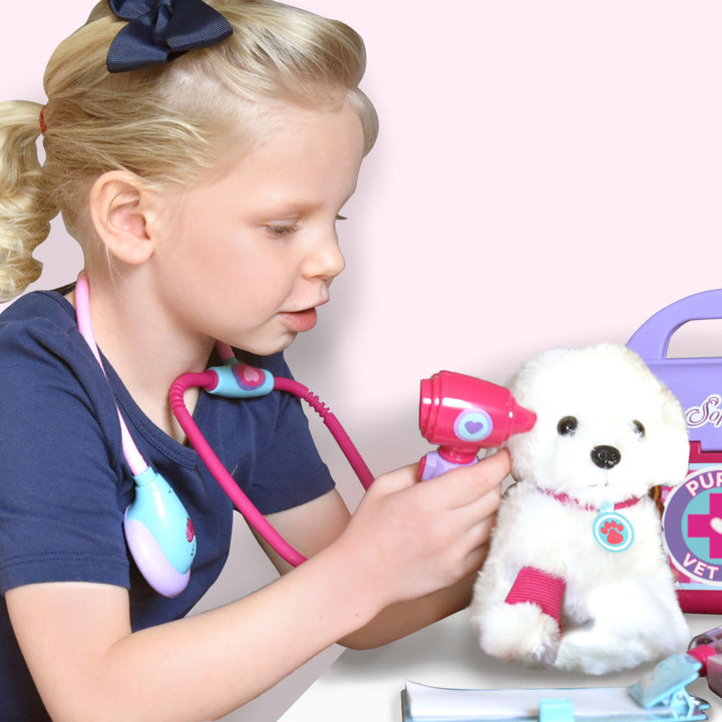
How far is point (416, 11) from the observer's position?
104 cm

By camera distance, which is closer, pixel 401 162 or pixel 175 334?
pixel 175 334

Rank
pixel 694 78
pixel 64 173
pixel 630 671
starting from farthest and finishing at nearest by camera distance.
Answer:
pixel 694 78
pixel 64 173
pixel 630 671

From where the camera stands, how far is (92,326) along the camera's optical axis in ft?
2.79

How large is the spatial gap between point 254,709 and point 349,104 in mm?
760

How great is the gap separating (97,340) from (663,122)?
0.61 meters

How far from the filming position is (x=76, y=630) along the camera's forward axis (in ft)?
2.22

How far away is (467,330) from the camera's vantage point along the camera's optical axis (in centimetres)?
108

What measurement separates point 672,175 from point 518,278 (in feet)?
0.62

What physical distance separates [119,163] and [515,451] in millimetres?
385

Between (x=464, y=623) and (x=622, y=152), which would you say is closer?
(x=464, y=623)

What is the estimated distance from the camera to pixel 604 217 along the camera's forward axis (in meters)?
1.04

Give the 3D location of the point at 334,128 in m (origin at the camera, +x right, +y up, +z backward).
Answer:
(-0.02, 0.19, -0.78)

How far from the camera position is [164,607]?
2.92 feet

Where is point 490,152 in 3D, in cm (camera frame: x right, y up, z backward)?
(14, 22, -105)

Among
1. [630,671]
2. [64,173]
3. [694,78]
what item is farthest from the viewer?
[694,78]

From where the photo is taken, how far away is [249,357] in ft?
3.25

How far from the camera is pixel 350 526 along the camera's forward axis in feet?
2.34

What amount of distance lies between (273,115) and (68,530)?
35 centimetres

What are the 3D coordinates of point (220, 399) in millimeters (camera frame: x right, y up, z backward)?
(-134, -37, -935)

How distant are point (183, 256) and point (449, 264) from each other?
372 millimetres

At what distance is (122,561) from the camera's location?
0.71 meters

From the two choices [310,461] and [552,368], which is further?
[310,461]
